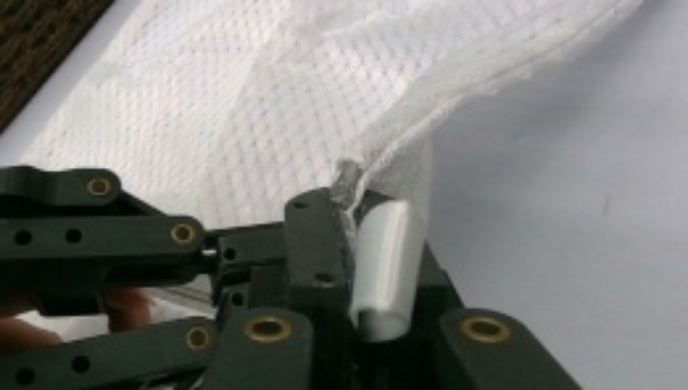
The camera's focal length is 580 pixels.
[request] How far off is the point at 191,177 from whoever took this picture?
[reply] 8.9in
[request] How far is the point at 481,106 away from the point at 375,322?
[reply] 5.2in
[request] Kindly provide the distance between the point at 59,122 and the point at 183,138.
[reply] 3.7in
[request] Of the point at 183,138 and the point at 481,106, which is a longer way from the camera?
[reply] the point at 183,138
